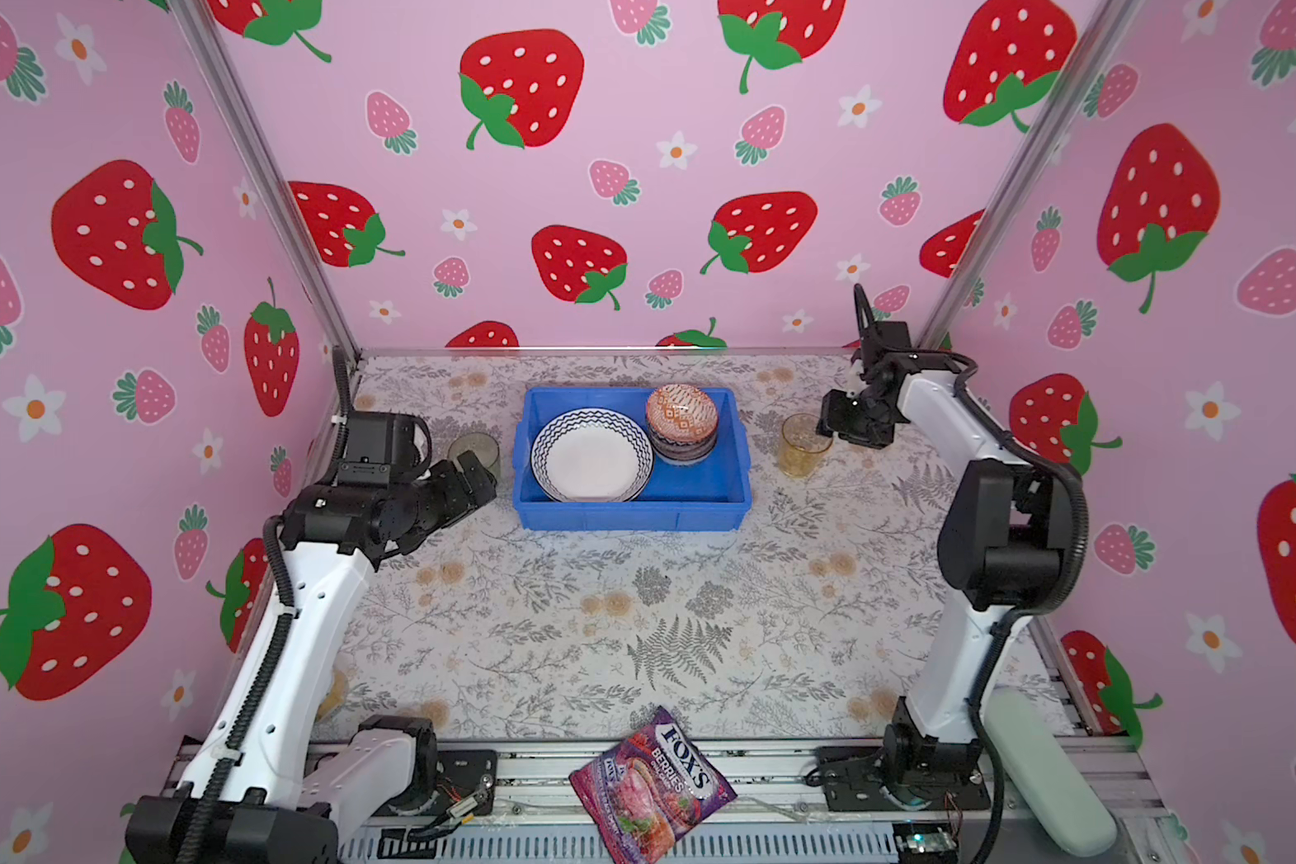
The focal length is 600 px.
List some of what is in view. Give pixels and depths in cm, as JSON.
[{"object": "black leaf pattern pink bowl", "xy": [686, 460], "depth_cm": 99.4}]
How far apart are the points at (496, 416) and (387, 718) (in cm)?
56.7
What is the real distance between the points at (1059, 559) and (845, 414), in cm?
36.9
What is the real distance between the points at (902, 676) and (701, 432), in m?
0.451
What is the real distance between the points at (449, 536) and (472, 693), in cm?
24.8
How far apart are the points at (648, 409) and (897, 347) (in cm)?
37.7
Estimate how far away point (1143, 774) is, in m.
0.771
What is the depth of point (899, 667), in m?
0.852
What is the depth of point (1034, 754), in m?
0.741
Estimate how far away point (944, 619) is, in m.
0.619
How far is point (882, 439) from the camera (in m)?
0.889
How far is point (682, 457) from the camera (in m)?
0.986
